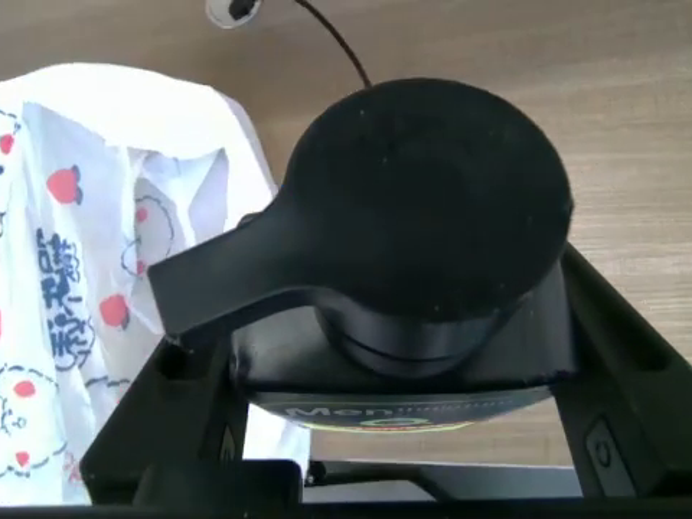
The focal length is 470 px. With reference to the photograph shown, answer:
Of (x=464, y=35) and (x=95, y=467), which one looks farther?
(x=464, y=35)

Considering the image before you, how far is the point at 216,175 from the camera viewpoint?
39.4cm

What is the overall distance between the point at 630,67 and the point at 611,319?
32.7 cm

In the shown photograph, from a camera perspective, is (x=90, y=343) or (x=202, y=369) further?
(x=90, y=343)

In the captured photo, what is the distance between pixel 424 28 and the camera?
0.387 metres

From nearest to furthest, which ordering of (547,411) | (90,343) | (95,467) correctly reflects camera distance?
(95,467)
(547,411)
(90,343)

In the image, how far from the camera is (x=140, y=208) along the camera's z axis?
40.4cm

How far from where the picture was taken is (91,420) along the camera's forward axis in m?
0.343

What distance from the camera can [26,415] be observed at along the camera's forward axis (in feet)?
0.913

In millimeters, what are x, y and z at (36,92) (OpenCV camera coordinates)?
(-209, -113, 318)

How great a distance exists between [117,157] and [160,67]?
0.120m

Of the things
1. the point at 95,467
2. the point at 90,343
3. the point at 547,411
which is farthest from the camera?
the point at 90,343

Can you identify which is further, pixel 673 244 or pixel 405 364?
pixel 673 244

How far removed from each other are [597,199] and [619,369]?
0.279 metres

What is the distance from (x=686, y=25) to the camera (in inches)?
13.10

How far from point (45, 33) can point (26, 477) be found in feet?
1.521

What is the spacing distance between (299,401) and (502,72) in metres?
0.344

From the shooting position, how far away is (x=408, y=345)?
63 millimetres

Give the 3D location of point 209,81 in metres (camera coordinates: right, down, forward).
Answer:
(-0.124, -0.163, 0.430)

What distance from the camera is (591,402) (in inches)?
3.27

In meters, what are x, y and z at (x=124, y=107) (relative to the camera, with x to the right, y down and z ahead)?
(-0.159, -0.110, 0.340)

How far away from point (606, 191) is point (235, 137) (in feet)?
0.857

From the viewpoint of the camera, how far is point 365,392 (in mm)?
82
